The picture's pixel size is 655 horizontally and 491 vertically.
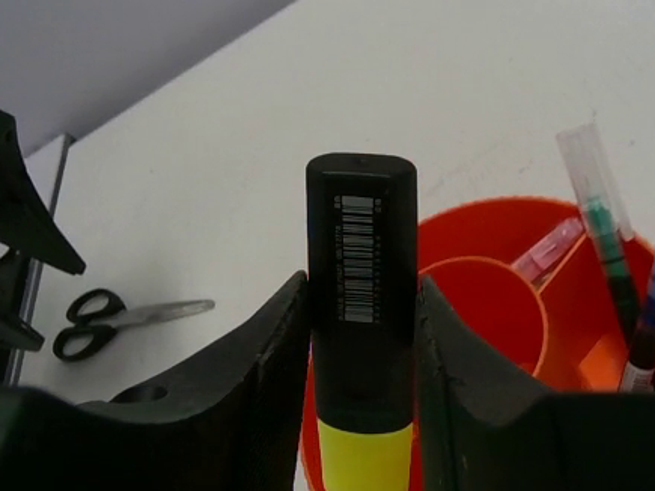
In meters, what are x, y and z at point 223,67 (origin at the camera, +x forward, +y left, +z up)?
(0.665, 0.115, 0.199)

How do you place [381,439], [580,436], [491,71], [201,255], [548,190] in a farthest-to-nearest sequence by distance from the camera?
[201,255] > [491,71] > [548,190] > [381,439] > [580,436]

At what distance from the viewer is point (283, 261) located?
43.4 centimetres

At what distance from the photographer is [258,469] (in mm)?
80

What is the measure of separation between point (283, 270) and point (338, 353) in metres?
0.291

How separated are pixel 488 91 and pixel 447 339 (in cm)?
35.8

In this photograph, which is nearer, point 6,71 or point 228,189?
point 228,189

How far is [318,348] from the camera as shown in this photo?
14.2cm

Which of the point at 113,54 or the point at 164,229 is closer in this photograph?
the point at 164,229

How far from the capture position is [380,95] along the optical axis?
0.486 m

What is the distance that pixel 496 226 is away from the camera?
247 millimetres

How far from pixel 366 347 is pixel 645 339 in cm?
10.7

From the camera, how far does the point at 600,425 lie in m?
0.031

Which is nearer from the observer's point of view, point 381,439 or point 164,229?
point 381,439

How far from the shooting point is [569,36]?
407 millimetres

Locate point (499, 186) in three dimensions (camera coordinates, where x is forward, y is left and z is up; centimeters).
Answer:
(36.7, -11.0, 3.8)

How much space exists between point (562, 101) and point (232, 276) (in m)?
0.268

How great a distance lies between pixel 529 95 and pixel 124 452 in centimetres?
40.2

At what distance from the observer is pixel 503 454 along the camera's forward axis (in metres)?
0.043

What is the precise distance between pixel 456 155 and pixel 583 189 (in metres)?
0.201

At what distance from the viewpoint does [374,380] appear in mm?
141

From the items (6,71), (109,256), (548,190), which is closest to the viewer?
(548,190)

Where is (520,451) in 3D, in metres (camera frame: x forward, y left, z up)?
(0.039, -0.013, -0.014)
